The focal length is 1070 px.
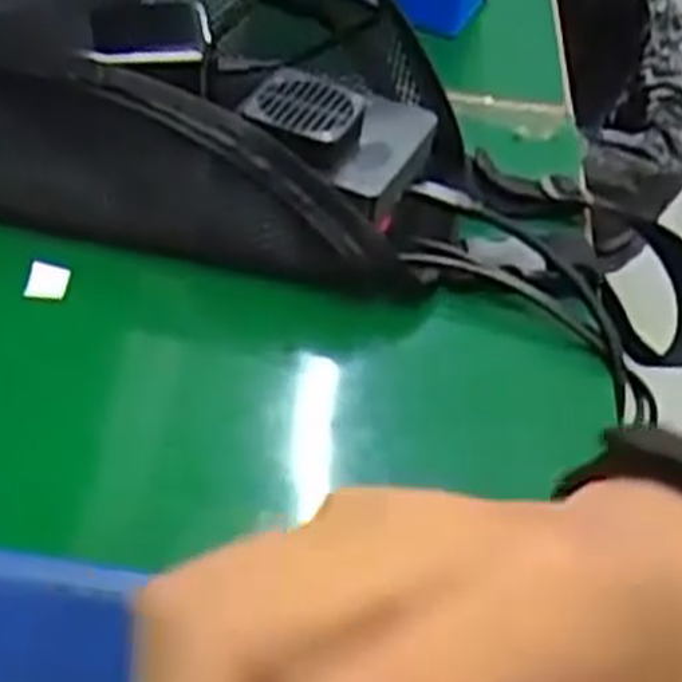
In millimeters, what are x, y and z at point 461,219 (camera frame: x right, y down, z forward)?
(51, -51, 472)

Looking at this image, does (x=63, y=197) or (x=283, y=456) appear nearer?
(x=283, y=456)

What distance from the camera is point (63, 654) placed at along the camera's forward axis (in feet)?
0.974

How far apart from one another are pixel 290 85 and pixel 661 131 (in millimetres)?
645

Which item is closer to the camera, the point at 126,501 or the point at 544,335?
the point at 544,335

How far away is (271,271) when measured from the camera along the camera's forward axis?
1.486 feet

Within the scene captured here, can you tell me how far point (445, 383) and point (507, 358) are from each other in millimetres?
32

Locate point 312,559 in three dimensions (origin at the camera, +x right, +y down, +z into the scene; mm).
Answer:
(-5, 36, 174)

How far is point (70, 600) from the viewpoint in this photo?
295mm

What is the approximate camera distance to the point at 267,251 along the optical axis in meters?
0.447

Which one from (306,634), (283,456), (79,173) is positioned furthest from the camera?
(79,173)

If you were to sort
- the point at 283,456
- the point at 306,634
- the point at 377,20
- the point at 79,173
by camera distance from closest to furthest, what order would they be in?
the point at 306,634
the point at 283,456
the point at 79,173
the point at 377,20

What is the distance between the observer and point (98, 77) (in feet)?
1.430

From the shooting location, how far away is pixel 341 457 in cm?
39.1

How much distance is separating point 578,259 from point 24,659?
0.936ft

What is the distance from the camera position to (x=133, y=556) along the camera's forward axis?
0.523 metres

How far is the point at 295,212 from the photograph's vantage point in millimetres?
437

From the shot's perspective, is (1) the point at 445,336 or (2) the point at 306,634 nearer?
(2) the point at 306,634

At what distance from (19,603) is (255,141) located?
21.3 cm

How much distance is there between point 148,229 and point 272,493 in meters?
0.139

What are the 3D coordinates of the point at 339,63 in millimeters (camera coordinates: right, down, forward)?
(-2, -127, 511)

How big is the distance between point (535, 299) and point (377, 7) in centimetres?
14.4

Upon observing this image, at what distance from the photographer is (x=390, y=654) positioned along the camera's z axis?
0.156 metres
